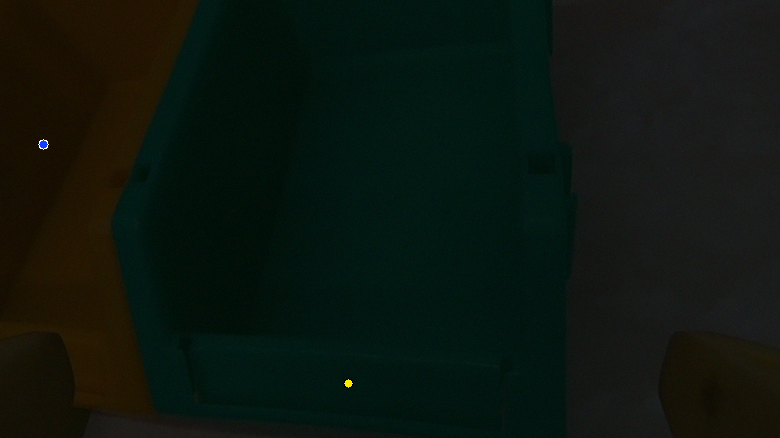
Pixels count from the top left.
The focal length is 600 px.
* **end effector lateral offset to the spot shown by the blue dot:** Left: 0.154 metres.
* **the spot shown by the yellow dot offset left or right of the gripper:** Left: 0.004 metres.
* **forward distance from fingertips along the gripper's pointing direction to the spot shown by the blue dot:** 0.189 metres.
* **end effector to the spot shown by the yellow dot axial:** 0.049 metres.
